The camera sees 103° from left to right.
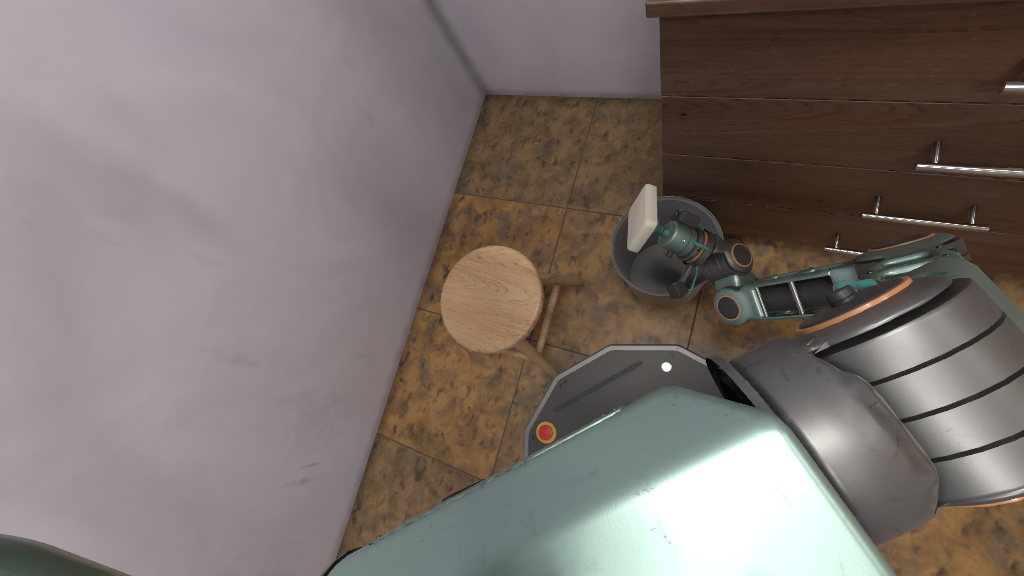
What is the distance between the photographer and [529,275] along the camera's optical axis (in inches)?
39.29

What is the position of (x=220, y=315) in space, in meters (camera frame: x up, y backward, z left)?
(-0.056, -0.836, 0.594)

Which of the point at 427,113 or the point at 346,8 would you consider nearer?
the point at 346,8

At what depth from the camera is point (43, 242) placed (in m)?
0.590

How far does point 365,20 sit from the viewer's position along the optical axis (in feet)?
3.289

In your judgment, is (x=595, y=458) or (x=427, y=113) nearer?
(x=595, y=458)

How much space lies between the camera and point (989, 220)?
71.2cm

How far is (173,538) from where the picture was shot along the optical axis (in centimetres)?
84.5

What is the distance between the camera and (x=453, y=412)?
130.4 centimetres

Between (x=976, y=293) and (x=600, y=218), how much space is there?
1.103 m

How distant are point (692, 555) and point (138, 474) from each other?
992 mm

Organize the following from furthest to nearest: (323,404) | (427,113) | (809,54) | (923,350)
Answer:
(427,113)
(323,404)
(809,54)
(923,350)

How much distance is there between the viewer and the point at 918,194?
0.698m

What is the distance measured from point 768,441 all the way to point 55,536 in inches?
41.18

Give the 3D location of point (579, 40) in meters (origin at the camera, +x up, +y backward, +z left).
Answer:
(0.704, -1.167, -0.192)

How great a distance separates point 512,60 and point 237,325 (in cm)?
110.3

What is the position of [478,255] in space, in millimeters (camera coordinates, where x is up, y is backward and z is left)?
(84, -1060, 87)

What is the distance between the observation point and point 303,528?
1.170 m

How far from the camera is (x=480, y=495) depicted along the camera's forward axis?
0.829 feet

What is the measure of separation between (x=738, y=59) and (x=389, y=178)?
92.2cm

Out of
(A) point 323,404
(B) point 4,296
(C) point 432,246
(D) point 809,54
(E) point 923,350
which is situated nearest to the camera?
(E) point 923,350

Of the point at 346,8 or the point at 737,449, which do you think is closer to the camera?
the point at 737,449
